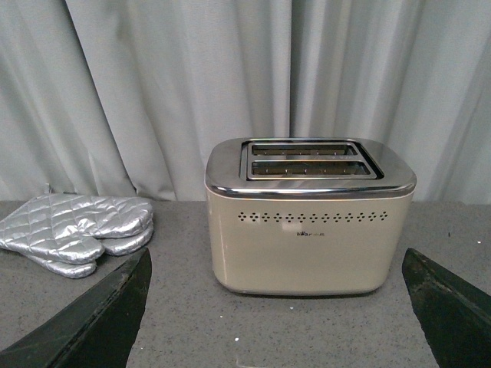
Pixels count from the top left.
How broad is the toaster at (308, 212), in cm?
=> 22.9 cm
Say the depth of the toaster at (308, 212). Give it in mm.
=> 337 mm
